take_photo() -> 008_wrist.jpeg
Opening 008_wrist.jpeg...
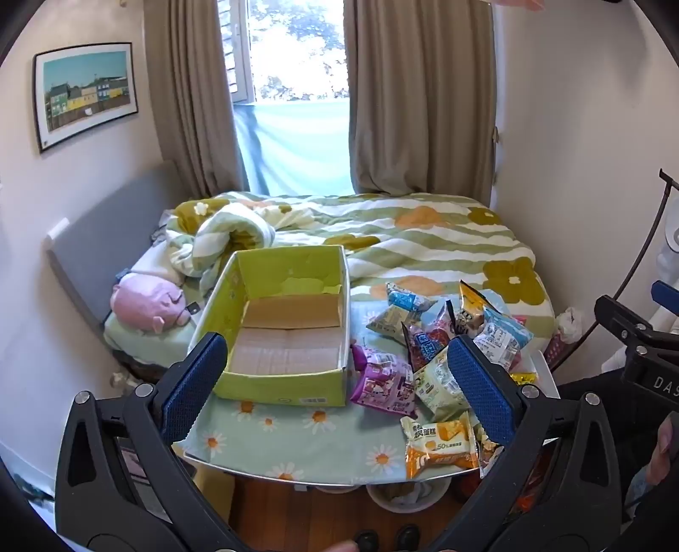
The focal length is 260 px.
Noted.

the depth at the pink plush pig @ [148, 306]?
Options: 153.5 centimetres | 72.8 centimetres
72.8 centimetres
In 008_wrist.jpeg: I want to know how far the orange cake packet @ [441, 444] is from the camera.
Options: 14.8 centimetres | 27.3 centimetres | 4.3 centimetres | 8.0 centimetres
27.3 centimetres
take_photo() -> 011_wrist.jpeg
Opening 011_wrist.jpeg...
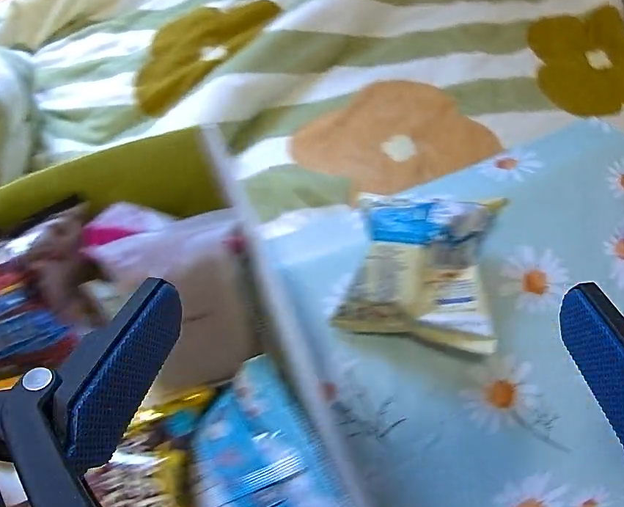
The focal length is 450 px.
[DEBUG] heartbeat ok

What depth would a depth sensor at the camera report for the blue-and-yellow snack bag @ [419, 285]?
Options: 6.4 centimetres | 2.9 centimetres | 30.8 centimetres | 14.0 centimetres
30.8 centimetres
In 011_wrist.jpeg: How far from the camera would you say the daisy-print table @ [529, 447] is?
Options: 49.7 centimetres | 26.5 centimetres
26.5 centimetres
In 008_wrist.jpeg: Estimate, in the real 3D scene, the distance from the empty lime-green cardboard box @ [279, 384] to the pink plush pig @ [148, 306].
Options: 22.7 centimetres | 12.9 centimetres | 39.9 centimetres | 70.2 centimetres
70.2 centimetres
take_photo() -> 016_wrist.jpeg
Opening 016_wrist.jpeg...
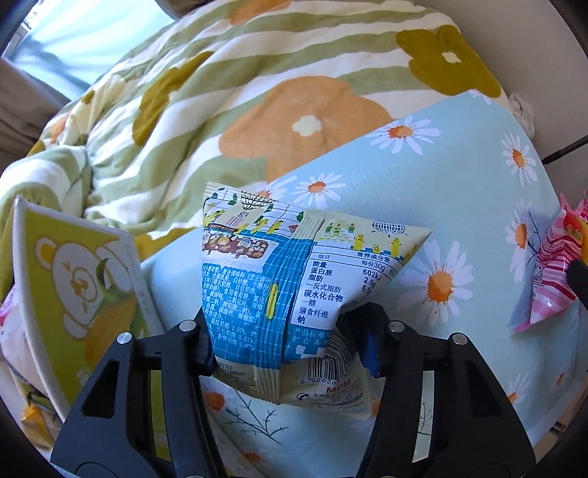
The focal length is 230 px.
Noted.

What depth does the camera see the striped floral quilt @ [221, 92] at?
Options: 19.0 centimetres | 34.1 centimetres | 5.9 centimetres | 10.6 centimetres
34.1 centimetres
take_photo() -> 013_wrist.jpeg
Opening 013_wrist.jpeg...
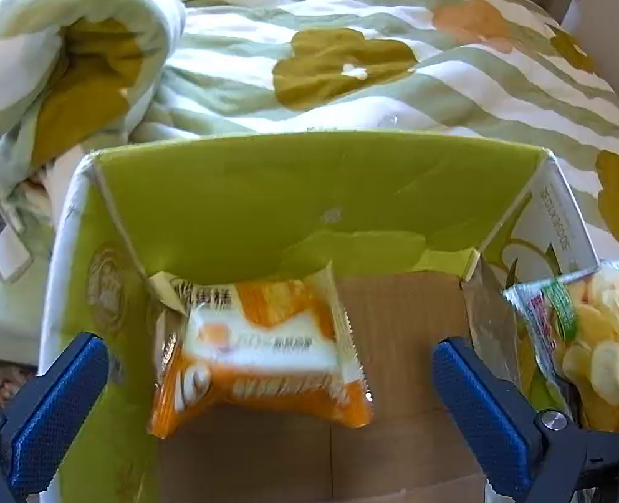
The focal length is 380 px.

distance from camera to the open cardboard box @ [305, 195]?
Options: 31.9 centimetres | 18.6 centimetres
18.6 centimetres
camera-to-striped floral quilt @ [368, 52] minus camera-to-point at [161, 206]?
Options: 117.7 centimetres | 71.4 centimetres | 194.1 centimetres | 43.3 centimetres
43.3 centimetres
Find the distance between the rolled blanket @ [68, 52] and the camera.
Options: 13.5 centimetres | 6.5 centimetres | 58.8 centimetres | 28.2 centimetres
28.2 centimetres
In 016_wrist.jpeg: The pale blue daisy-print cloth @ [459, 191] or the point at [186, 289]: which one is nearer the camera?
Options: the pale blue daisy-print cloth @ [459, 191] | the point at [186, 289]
the pale blue daisy-print cloth @ [459, 191]
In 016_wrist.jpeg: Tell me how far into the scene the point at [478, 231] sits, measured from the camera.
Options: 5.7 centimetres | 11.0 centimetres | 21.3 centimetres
11.0 centimetres
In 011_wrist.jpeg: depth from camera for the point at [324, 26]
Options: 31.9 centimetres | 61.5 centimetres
61.5 centimetres
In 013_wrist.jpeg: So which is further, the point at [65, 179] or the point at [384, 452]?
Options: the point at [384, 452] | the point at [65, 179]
the point at [65, 179]
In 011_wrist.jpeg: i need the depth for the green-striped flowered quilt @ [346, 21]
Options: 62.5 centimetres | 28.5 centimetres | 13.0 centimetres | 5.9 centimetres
62.5 centimetres
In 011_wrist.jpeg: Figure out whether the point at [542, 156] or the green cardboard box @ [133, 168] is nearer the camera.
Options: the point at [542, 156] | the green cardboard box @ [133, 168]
the green cardboard box @ [133, 168]
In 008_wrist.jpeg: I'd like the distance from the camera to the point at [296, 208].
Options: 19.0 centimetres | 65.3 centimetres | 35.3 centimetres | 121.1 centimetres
121.1 centimetres
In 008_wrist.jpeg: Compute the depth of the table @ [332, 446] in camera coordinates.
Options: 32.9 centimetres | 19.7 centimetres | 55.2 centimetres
32.9 centimetres
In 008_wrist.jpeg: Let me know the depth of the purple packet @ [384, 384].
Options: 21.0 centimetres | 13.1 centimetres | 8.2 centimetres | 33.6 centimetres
33.6 centimetres
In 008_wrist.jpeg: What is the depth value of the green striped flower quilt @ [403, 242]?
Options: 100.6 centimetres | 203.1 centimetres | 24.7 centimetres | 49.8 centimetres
100.6 centimetres
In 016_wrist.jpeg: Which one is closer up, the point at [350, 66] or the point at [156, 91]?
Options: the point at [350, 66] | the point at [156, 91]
the point at [350, 66]
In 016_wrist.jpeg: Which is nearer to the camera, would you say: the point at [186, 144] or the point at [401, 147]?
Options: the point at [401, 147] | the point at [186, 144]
the point at [401, 147]
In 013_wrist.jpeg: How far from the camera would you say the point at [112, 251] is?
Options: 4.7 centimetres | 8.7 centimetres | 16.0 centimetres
16.0 centimetres
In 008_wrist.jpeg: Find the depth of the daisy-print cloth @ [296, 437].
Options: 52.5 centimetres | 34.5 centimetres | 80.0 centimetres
34.5 centimetres
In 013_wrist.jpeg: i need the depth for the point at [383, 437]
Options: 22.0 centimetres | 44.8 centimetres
22.0 centimetres
